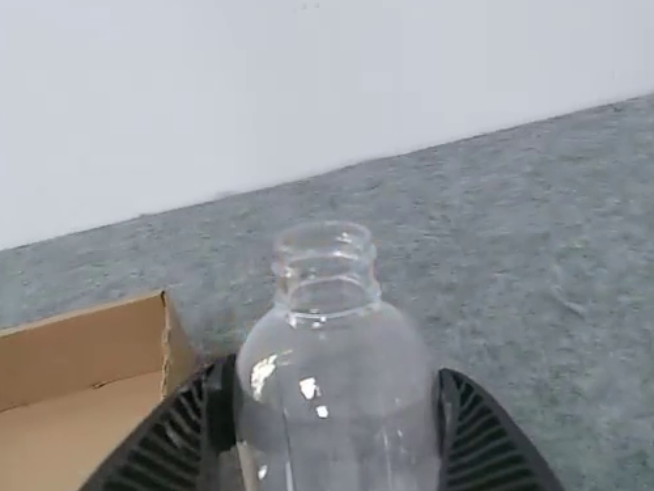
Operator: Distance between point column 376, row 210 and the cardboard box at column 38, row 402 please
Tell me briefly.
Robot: Around 24.4 centimetres.
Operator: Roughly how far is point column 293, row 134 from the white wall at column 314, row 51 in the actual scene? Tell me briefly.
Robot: That's roughly 6.5 centimetres.
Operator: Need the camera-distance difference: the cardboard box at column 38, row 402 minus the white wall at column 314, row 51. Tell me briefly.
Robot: Close to -8.8 centimetres.
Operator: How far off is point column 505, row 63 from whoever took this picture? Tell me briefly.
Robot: 45.0 centimetres.
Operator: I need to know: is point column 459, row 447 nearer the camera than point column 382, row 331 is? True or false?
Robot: True
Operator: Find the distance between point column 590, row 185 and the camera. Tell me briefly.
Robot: The camera is 39.6 centimetres from point column 590, row 185.
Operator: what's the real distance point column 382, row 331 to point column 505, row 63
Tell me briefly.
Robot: That's roughly 38.5 centimetres.
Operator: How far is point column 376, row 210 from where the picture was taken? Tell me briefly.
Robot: About 42.3 centimetres from the camera.
